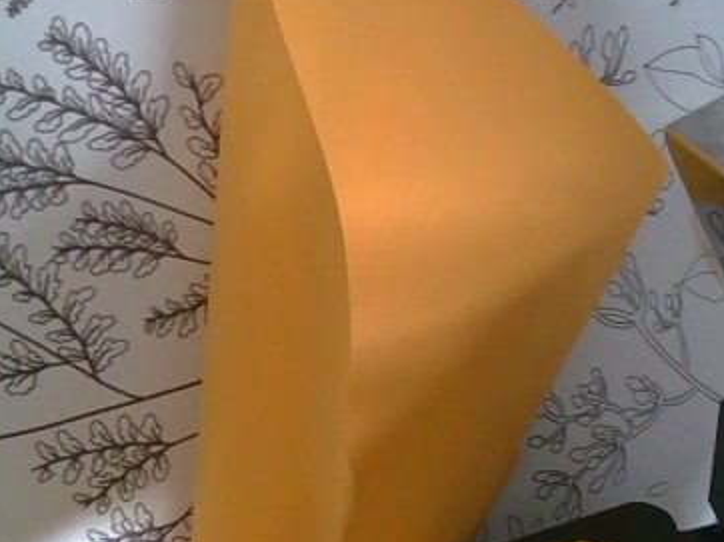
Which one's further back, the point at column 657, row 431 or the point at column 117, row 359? point at column 657, row 431
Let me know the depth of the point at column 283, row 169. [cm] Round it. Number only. 12
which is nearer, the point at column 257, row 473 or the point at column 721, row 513 point at column 257, row 473
